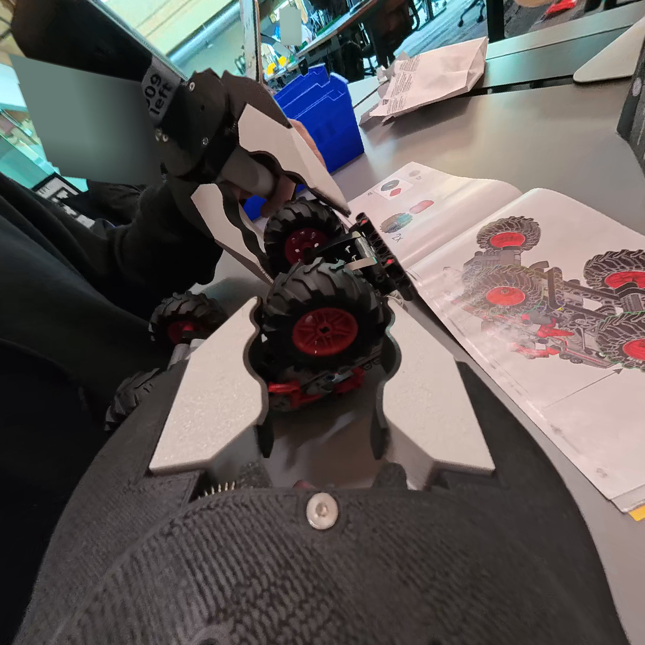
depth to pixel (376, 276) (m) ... 0.15
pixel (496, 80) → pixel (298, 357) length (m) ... 0.55
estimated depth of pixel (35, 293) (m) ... 0.22
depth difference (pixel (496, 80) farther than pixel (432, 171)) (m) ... 0.07
